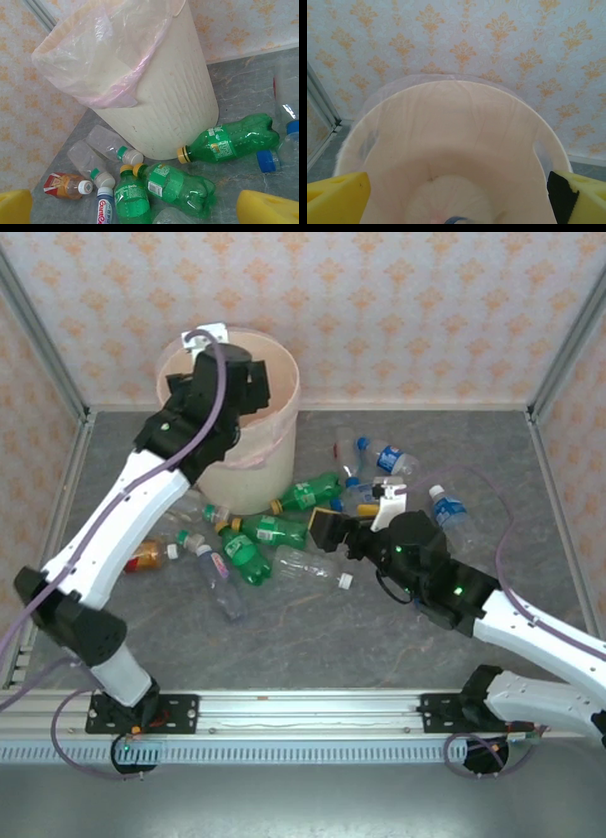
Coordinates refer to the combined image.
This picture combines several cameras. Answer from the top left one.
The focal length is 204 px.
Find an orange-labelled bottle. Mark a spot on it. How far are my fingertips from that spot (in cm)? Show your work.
Where the fingertips would meet: pixel (135, 200), depth ≈ 9.3 cm
Orange-labelled bottle: pixel (64, 186), depth ≈ 46.5 cm
Ahead = object depth − fingertip depth = 46.5 − 9.3 = 37.2 cm
Right of the fingertips ≈ -16.0 cm
Down from the fingertips ≈ 11.0 cm
Straight-line distance = √(ahead² + right² + down²) = √(37.2² + (-16.0)² + 11.0²) = 42.0 cm
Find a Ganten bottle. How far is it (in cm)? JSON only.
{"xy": [104, 216], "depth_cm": 36.5}
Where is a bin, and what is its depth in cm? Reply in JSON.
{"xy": [174, 104], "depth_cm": 32.5}
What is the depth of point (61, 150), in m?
0.69
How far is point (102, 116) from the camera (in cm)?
36.7
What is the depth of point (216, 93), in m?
0.48
